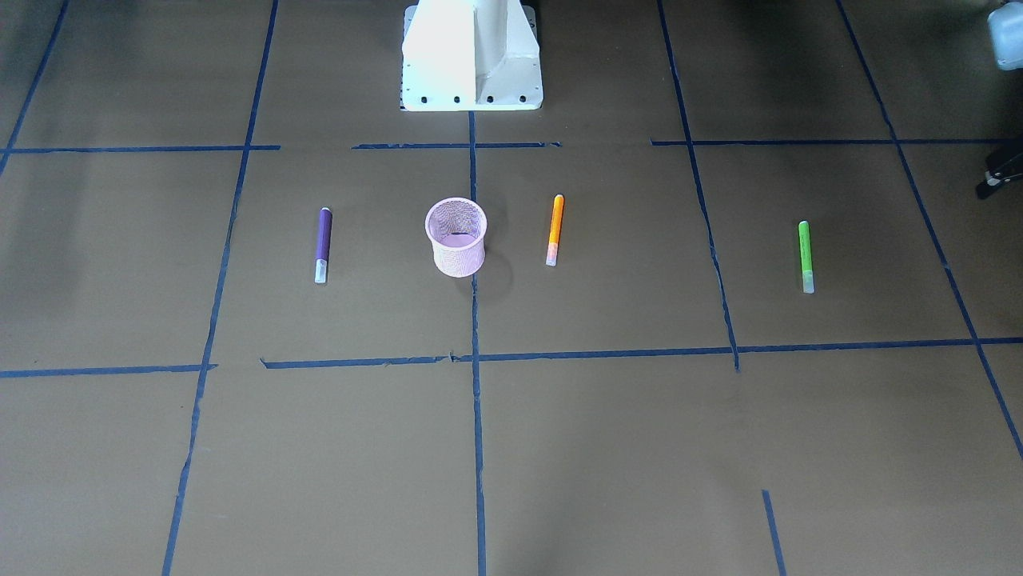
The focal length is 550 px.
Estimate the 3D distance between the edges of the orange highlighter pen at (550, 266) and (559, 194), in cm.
13.1
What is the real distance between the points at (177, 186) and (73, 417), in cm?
39.0
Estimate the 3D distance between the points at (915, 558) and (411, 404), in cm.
72.3
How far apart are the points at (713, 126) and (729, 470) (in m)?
0.628
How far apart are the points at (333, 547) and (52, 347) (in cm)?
51.9
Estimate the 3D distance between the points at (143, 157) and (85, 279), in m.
0.240
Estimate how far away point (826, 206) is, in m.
0.978
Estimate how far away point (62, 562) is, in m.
0.703
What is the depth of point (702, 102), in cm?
106.5
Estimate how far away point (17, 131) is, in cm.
96.4
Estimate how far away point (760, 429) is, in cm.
80.9
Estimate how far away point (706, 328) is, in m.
0.877
